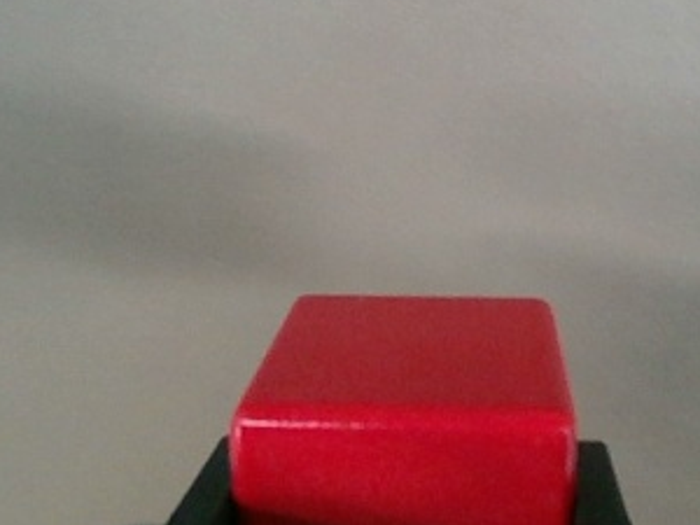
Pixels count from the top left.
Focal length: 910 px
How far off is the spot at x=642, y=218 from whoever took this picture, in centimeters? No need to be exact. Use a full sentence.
The depth of the spot at x=642, y=218 is 31 centimetres.
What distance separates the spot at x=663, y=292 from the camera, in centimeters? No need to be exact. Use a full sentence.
The estimated depth of the spot at x=663, y=292 from the camera is 32 centimetres.
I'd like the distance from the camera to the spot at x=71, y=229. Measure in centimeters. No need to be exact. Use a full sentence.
From the lens, the spot at x=71, y=229 is about 33 centimetres away.
